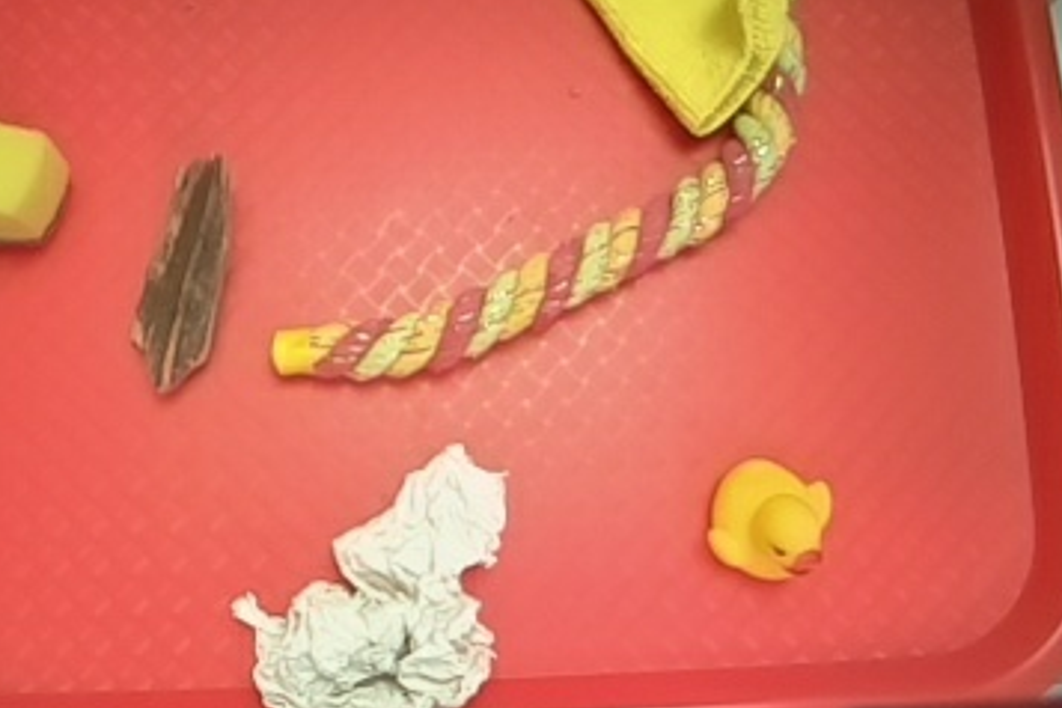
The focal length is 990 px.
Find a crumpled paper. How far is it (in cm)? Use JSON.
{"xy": [379, 614], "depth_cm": 26.8}
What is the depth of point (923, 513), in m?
0.297
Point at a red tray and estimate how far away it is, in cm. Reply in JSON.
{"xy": [63, 626], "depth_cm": 29.0}
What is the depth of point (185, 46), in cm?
30.4
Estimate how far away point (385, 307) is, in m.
0.298
